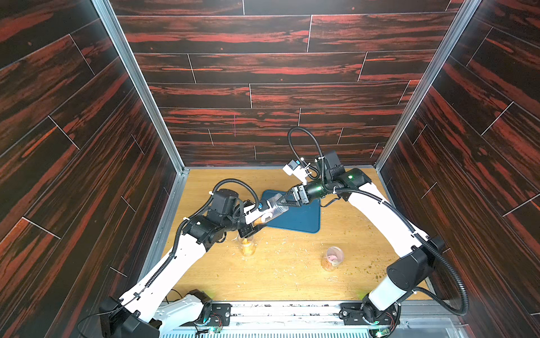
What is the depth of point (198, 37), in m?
0.740
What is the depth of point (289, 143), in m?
0.623
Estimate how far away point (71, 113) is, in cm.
55.9
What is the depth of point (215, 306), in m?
0.763
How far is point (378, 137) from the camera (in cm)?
109.5
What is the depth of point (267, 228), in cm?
96.9
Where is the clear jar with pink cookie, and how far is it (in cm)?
(333, 258), 83.7 cm
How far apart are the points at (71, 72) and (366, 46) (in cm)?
95.4
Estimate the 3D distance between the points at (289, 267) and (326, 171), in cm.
46.9
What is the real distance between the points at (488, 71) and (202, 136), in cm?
111.3
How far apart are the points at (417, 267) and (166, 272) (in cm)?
52.1
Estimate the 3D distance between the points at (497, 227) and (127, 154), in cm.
125.5
